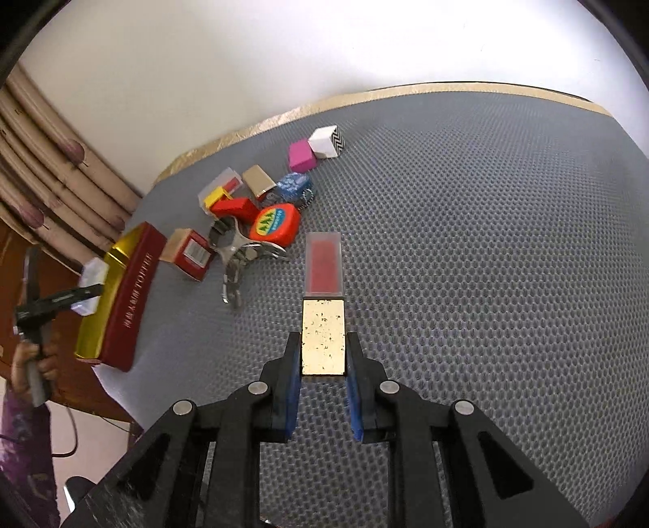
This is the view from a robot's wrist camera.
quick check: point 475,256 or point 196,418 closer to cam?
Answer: Point 196,418
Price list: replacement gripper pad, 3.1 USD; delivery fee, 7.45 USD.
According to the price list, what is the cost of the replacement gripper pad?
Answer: 3.1 USD
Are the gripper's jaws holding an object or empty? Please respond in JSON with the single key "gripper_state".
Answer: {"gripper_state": "holding an object"}
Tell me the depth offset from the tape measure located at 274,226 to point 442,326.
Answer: -92 mm
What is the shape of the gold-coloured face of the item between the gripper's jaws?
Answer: Rectangular
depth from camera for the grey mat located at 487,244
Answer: 139 mm
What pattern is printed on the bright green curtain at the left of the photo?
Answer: The curtain is not bright green; it is beige or brown with a few dark reddish motifs.
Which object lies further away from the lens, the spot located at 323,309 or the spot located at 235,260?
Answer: The spot located at 235,260
